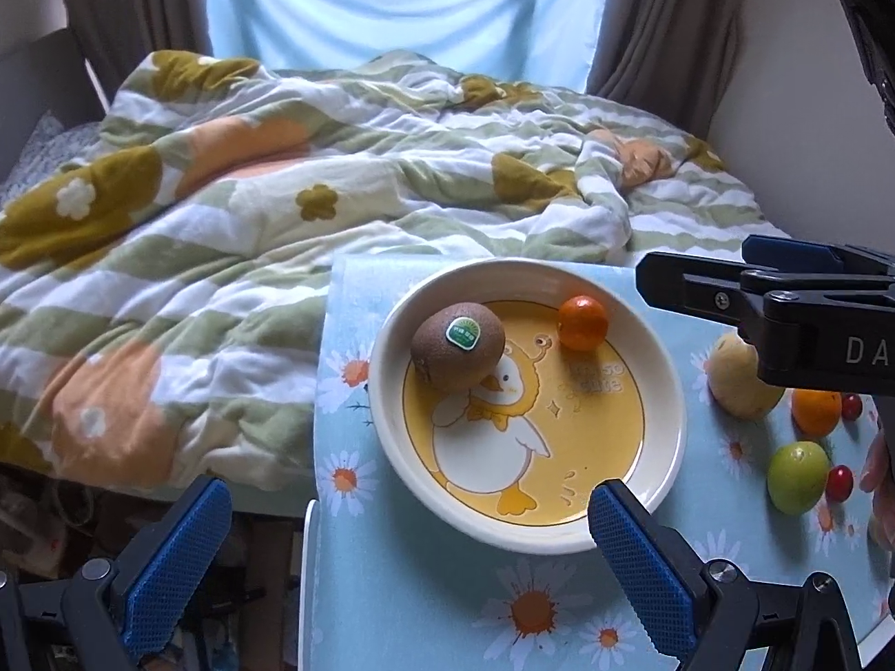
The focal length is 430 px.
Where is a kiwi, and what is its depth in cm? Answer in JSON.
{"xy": [458, 345], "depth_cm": 23.8}
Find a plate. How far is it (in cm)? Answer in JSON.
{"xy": [508, 460], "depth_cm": 23.7}
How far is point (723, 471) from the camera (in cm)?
23.8
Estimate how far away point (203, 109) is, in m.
0.680
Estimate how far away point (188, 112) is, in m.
0.685
